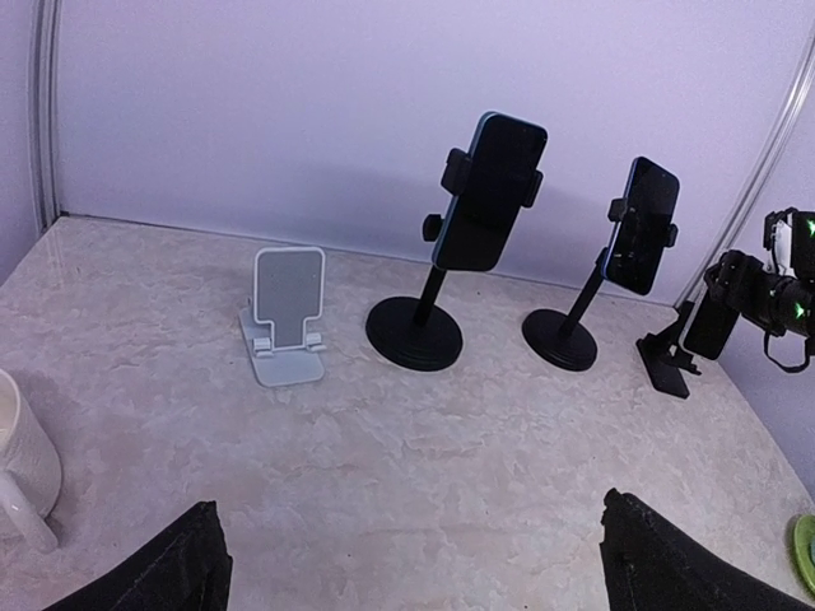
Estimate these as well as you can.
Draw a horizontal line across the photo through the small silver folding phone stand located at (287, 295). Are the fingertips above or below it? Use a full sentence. The fingertips appear below the small silver folding phone stand located at (287, 295) in the photo.
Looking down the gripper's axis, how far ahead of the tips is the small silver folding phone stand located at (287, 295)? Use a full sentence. In the pointing direction, the distance still to close between the jaws and the small silver folding phone stand is 29.3 centimetres.
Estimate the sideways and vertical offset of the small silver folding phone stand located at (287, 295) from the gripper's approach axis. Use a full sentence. To line the gripper up with the small silver folding phone stand located at (287, 295) in its own frame, it should move 10.8 centimetres left and 7.6 centimetres down.
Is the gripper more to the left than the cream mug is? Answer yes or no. No.
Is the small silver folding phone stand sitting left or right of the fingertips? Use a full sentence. The small silver folding phone stand lies to the gripper's left.
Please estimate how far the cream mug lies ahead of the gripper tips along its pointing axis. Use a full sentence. Ignoring sideways offset, the cream mug is ahead of the fingertips along the approach axis by 8.0 centimetres.
